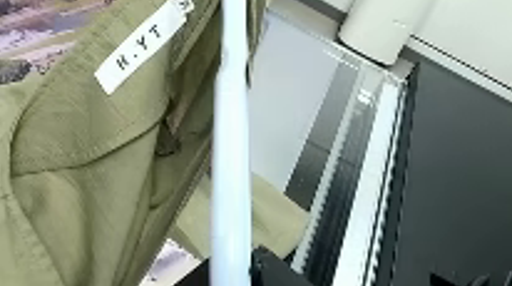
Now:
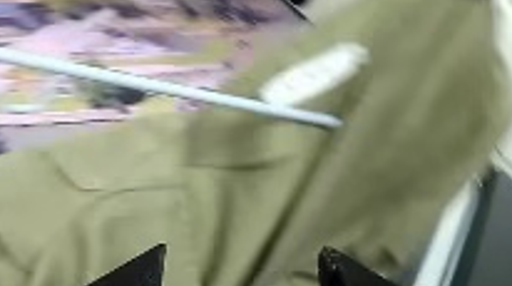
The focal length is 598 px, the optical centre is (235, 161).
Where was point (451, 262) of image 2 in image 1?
[388, 182]
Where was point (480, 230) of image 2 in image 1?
[411, 141]
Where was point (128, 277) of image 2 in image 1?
on the gripper
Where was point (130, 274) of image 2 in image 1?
on the gripper
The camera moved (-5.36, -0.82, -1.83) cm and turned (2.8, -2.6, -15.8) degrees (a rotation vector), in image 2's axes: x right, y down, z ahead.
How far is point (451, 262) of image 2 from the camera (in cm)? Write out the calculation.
Same point in image 1: (388, 182)
Lens distortion: small
Without the rotation = (388, 182) rotated by (-2.8, 2.6, 15.8) degrees = (402, 257)
Disparity in x = 402 − 451 = -49 px
Pixels from centre = 402 − 235 = 167 px
Depth = (focal length × move right − pixels from centre × move ahead) / disparity = (598 × (-5.36) − 167 × (-1.83)) / (-49) = (-3205.28 − (-305.61)) / (-49) = -2899.67 / (-49) = 59.2 cm
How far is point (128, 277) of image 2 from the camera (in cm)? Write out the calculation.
Same point in image 1: it moves with the camera, so can't triangulate
Depth ≈ 14.3 cm
